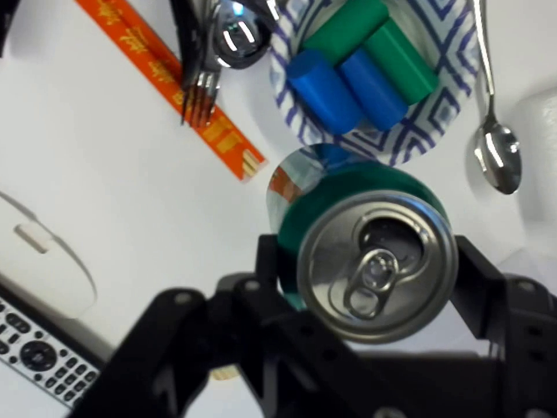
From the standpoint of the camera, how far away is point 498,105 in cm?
35.6

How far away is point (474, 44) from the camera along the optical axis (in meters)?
0.303

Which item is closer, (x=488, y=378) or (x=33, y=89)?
(x=488, y=378)

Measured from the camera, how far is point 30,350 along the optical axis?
1.225 ft

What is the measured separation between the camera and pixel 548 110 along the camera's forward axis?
35.4 cm

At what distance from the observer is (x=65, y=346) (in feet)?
1.238

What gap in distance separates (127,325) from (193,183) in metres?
0.150

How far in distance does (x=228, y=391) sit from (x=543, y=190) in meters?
0.351

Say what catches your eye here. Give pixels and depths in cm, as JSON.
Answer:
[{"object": "spoon", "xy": [497, 150], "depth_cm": 35.4}, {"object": "patterned bowl", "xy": [446, 111], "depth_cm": 31.9}]

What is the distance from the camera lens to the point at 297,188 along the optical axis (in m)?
0.159

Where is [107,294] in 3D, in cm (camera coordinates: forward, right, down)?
(38.3, -15.3, 7.7)

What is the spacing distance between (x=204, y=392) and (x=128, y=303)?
0.392 feet

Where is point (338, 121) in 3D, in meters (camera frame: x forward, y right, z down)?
(0.312, 0.044, -0.064)

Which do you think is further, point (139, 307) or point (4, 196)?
point (139, 307)

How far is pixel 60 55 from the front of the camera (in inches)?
12.70

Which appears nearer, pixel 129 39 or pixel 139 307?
pixel 129 39

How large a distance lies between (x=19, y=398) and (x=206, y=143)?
306 millimetres

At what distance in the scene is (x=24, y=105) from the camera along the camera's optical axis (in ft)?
1.086
